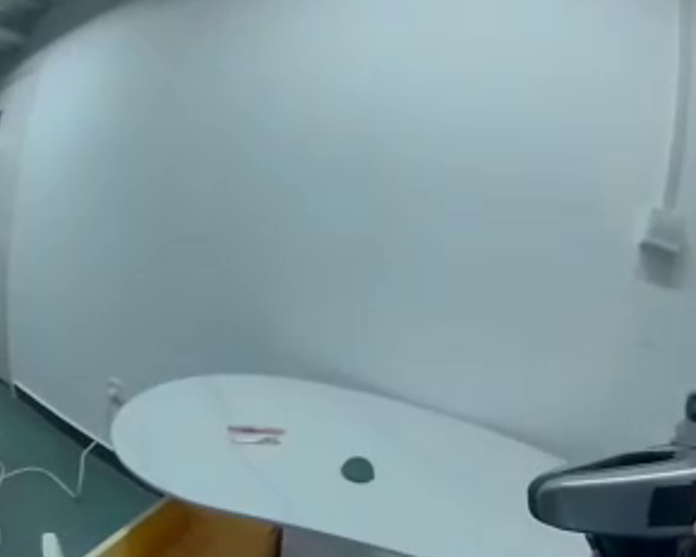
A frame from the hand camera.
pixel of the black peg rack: not visible
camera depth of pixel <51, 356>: 64.4 in
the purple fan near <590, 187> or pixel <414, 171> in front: not visible
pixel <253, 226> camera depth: 44.7 in
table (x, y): <325, 454>
